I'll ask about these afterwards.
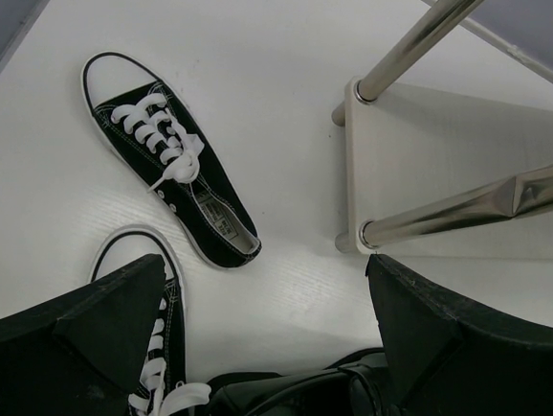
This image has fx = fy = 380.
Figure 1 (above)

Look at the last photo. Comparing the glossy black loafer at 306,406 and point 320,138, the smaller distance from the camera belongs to the glossy black loafer at 306,406.
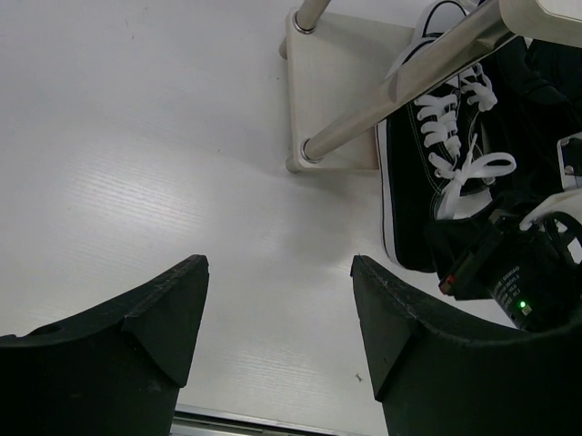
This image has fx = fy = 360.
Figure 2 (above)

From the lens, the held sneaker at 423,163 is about thirty-nine centimetres away.
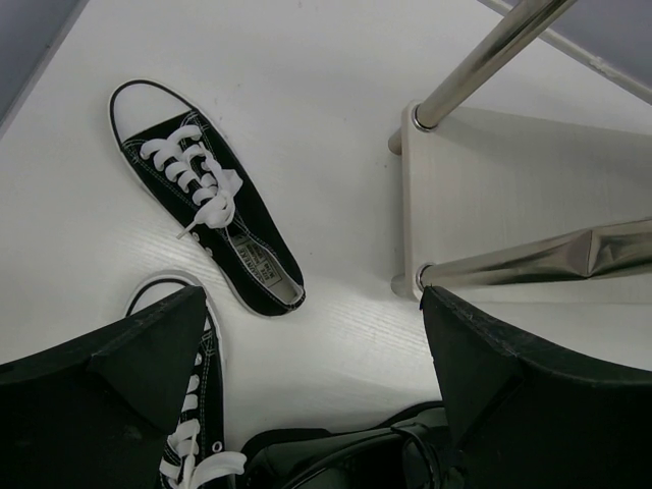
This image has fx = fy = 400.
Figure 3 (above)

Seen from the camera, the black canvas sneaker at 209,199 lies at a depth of thirty-one centimetres.
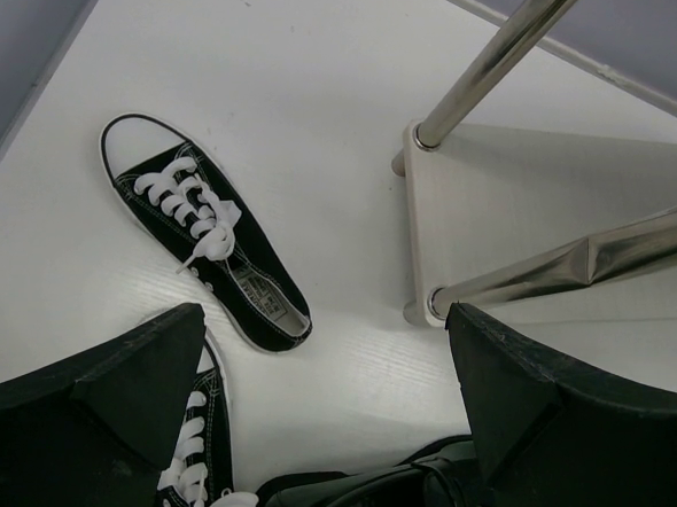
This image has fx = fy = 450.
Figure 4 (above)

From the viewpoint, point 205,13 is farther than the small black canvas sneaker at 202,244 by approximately fifteen centimetres.
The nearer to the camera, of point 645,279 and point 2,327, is point 2,327.
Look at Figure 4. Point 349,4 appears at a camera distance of fifty-two centimetres.
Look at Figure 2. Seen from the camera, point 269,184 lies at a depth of forty-six centimetres.
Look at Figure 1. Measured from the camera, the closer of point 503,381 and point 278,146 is point 503,381.
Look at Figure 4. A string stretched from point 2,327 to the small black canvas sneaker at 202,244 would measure nineteen centimetres.
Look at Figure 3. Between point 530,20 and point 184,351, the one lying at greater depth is point 530,20.
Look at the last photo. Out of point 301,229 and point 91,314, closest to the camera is point 91,314.
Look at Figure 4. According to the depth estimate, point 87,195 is forty centimetres from the camera.
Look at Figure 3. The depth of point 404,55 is forty-seven centimetres.
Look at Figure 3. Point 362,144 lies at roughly forty-four centimetres from the camera.
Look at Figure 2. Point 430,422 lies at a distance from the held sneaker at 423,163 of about thirty-five centimetres.
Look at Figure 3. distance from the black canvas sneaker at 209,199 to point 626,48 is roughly sixty centimetres
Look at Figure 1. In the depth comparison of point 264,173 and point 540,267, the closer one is point 264,173.
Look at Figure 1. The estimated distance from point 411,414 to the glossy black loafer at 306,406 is twenty-nine centimetres.
